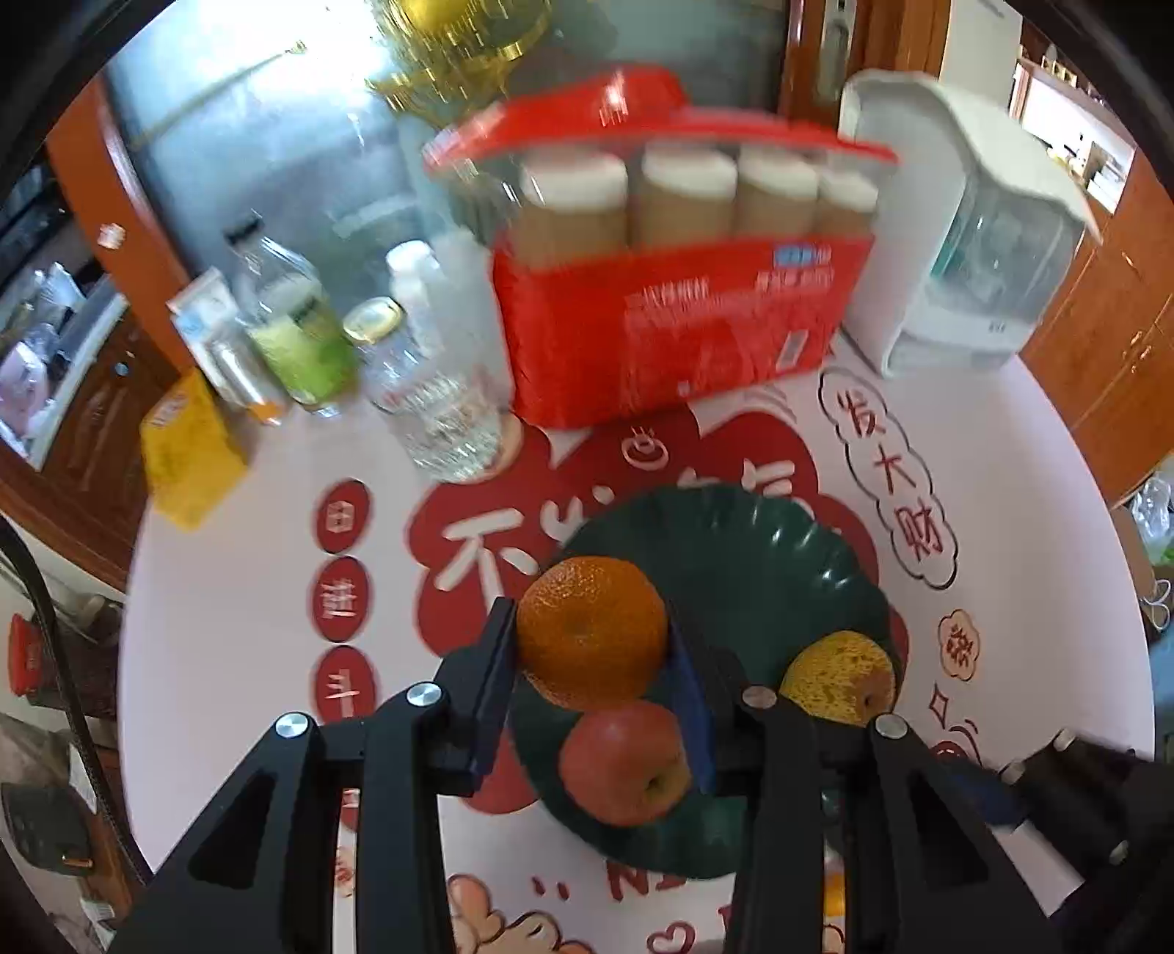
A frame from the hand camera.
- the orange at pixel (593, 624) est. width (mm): 37
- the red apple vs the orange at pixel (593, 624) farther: red apple
